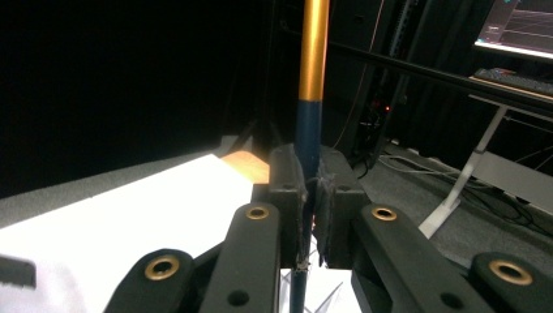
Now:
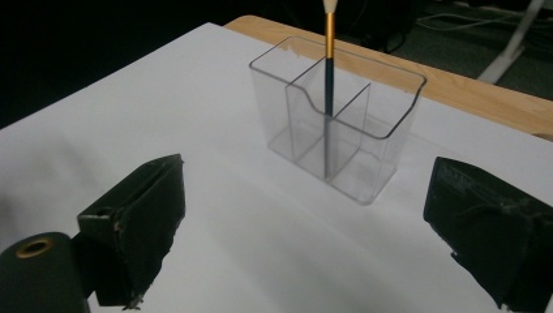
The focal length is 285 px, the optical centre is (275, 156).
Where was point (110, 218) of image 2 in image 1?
on the gripper
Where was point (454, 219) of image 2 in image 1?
on the gripper
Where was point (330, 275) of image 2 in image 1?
out of view
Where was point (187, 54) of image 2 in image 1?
[188, 182]
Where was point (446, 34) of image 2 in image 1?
[401, 174]
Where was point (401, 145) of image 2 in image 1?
out of view
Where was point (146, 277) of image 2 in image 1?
on the gripper
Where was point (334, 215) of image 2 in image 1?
out of view
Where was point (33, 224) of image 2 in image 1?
out of view
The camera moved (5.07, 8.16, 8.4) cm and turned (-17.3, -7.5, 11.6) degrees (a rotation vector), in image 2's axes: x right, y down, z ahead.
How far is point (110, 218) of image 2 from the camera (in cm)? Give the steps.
In image 1: it moves with the camera, so can't triangulate
Depth: about 5.9 cm
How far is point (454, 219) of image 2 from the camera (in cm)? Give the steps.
In image 1: it moves with the camera, so can't triangulate
Depth: about 7.6 cm
